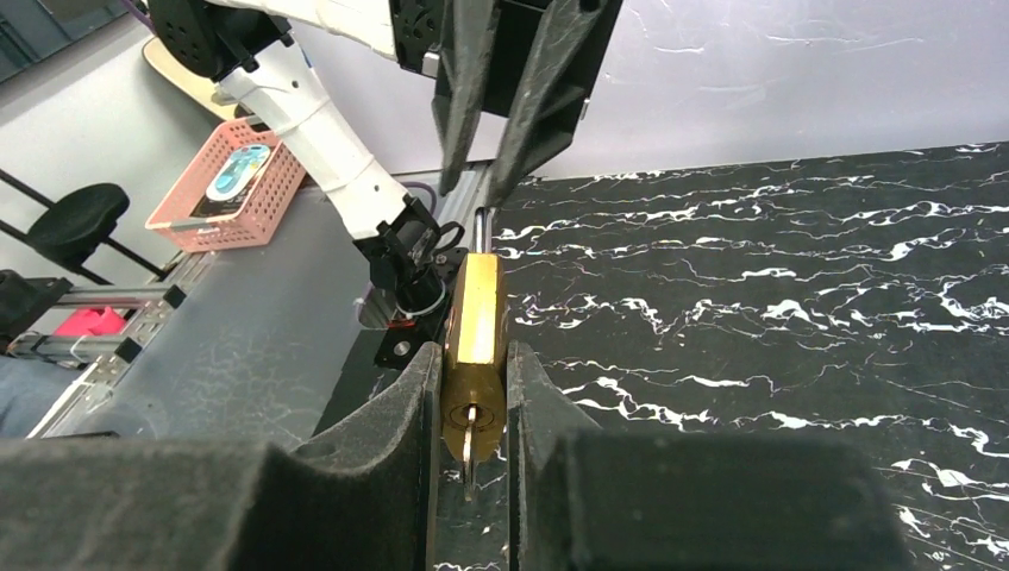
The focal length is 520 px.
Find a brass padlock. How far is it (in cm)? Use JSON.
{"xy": [474, 405], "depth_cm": 12.3}
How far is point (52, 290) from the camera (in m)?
0.894
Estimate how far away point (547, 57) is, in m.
0.187
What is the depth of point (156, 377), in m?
0.718
